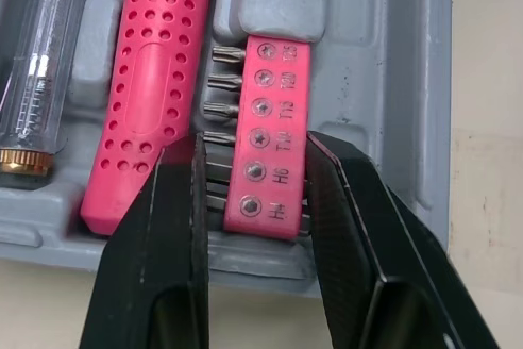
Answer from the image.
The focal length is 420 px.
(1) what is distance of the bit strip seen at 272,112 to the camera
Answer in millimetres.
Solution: The camera is 100 mm from the bit strip seen at 272,112.
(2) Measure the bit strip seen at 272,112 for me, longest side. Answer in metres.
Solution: 0.048 m.
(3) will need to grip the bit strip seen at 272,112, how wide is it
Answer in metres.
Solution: Approximately 0.016 m.
